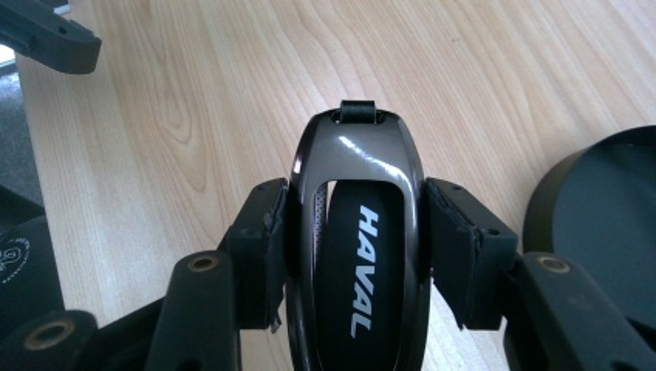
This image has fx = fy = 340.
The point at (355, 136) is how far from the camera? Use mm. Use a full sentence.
Relative to the camera, the point at (355, 136) sits at a depth of 85 mm.
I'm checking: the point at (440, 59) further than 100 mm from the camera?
Yes
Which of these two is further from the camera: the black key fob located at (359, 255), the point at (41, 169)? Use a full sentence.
Depth comparison of the black key fob located at (359, 255) and the point at (41, 169): the farther is the point at (41, 169).
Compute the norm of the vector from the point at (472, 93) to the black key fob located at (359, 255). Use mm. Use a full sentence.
Between the point at (472, 93) and the black key fob located at (359, 255), the distance is 202 mm.
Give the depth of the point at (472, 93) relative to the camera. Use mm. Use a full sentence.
The range from the camera to the point at (472, 93) is 238 mm.
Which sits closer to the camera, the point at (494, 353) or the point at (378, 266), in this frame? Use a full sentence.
Weighing the point at (494, 353) against the point at (378, 266) for camera distance, the nearer is the point at (378, 266).
